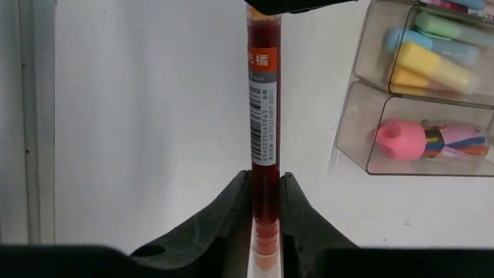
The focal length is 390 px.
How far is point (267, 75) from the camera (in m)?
0.110
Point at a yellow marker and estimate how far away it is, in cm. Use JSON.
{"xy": [414, 58], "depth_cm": 36.1}
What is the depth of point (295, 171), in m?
0.404
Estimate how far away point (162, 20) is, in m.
0.305
